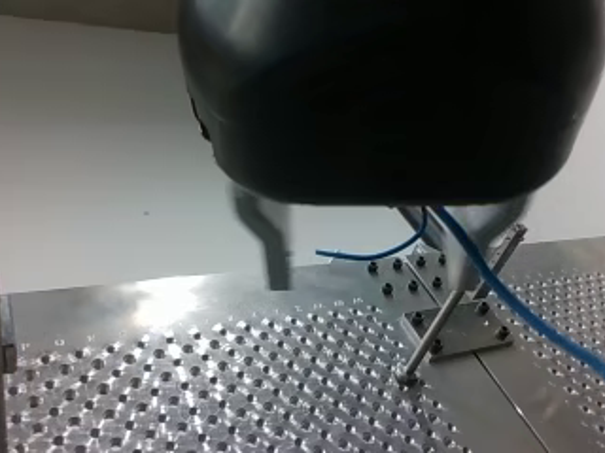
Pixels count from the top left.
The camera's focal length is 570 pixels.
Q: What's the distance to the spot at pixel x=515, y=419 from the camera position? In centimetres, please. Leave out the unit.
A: 45
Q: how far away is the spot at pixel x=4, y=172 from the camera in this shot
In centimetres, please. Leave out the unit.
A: 160
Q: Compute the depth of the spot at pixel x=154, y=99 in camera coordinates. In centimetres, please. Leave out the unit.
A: 213
